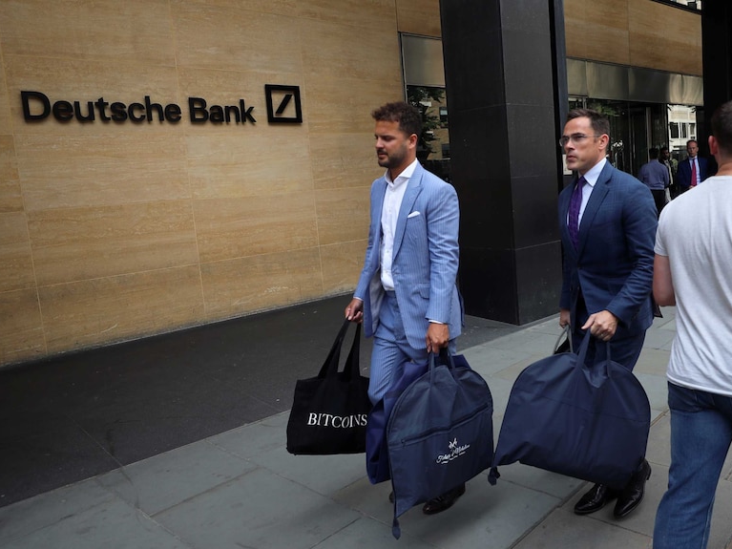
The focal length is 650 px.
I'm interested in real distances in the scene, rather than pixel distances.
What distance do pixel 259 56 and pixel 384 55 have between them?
7.53 feet

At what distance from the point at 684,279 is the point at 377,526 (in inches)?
75.2

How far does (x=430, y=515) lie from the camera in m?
3.30

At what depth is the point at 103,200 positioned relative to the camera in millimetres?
7506

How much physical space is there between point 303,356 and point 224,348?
3.43 feet

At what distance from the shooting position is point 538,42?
736cm

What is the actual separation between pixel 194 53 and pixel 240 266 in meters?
2.77

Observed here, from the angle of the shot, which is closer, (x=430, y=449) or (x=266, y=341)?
(x=430, y=449)

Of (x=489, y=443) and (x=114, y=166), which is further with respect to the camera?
(x=114, y=166)

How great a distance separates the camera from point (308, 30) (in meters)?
9.31

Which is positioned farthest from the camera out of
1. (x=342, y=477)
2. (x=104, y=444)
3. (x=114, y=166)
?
(x=114, y=166)

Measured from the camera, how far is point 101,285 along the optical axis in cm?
752

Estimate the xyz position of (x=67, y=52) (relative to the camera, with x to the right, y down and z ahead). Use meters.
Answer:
(-3.30, -2.45, 7.21)

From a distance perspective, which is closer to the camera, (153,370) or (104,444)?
(104,444)

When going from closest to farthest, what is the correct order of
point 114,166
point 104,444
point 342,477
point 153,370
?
point 342,477
point 104,444
point 153,370
point 114,166

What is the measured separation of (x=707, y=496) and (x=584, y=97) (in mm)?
13335

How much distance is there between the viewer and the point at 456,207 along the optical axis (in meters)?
3.31

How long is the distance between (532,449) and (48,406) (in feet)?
14.5

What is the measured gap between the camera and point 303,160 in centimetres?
936

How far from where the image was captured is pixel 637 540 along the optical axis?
293 cm

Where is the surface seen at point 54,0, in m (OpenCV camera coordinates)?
(-3.39, -2.98, 7.11)

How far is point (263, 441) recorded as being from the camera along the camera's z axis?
4439mm

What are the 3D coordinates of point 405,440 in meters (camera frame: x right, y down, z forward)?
(0.16, 0.70, 2.72)
